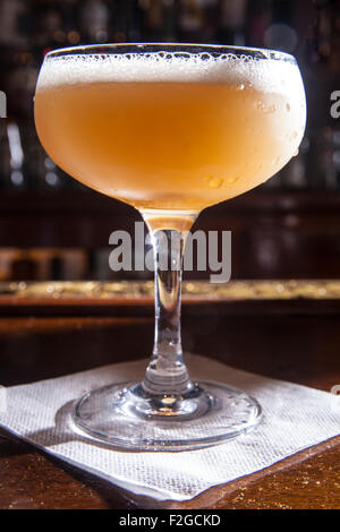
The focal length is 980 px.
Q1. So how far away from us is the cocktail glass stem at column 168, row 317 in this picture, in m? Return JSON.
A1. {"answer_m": 0.361}

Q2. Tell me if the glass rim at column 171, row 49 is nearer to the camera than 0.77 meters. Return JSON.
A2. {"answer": true}

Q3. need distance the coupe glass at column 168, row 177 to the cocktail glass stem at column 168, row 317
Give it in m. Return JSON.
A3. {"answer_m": 0.054}

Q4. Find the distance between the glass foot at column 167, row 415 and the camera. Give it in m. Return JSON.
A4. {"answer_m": 0.337}

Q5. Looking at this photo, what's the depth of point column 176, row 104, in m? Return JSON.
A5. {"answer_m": 0.327}

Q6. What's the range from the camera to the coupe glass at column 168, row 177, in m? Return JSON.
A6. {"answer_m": 0.341}

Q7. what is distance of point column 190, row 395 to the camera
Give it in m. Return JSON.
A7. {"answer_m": 0.355}

